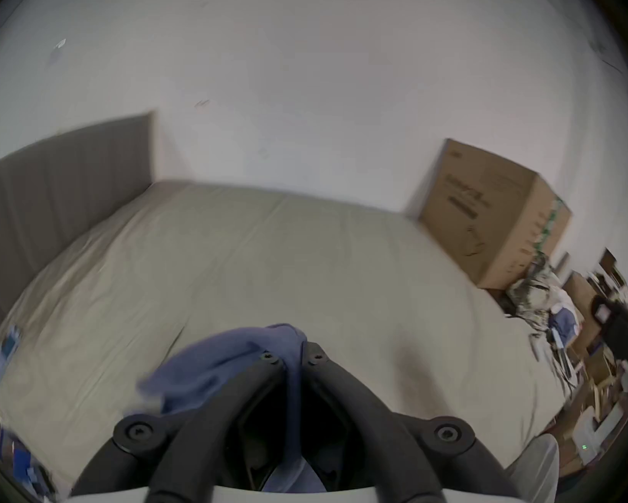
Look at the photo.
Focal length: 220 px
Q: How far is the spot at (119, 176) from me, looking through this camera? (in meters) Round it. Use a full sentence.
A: The estimated depth of the spot at (119, 176) from the camera is 0.60 m.
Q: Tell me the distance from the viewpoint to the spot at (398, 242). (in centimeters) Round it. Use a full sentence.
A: Looking through the camera, the spot at (398, 242) is about 84 cm away.
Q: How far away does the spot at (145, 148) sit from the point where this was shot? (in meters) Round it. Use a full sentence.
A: From the viewpoint of this photo, the spot at (145, 148) is 0.74 m away.
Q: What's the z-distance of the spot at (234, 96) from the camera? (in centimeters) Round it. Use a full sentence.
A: The depth of the spot at (234, 96) is 79 cm.
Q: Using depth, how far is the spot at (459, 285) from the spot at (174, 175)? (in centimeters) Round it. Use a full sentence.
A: Taking depth into account, the spot at (459, 285) and the spot at (174, 175) are 143 cm apart.
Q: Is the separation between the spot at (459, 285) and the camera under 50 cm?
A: No.
